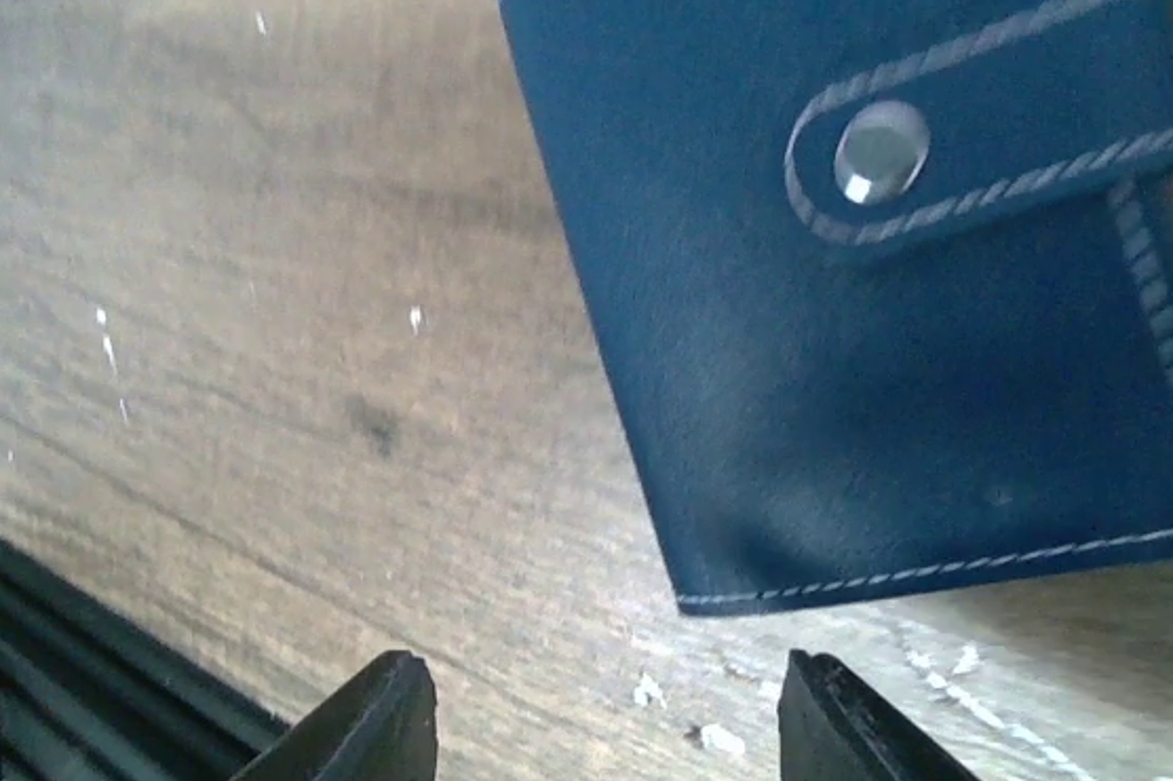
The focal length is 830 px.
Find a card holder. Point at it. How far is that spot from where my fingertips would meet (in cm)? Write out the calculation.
Where the fingertips would meet: pixel (608, 702), depth ~ 9.5 cm
Card holder: pixel (863, 142), depth ~ 9.5 cm
Ahead = object depth - fingertip depth = 9.5 - 9.5 = 0.0 cm
Right of the fingertips ~ 2.9 cm
Down from the fingertips ~ -6.5 cm
Straight-line distance = sqrt(ahead**2 + right**2 + down**2) = sqrt(0.0**2 + 2.9**2 + (-6.5)**2) = 7.1 cm
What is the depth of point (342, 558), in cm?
19.3
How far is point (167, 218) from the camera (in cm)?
21.0
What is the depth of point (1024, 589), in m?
0.117
